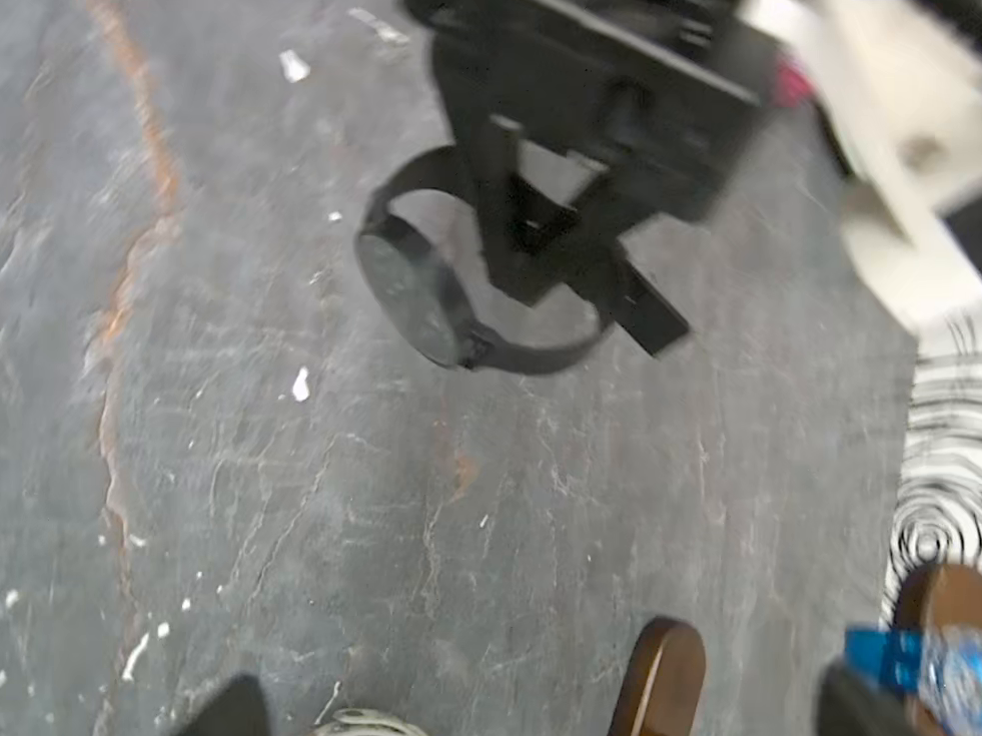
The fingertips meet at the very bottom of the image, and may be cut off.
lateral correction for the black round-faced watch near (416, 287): left
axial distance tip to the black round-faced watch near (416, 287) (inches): 4
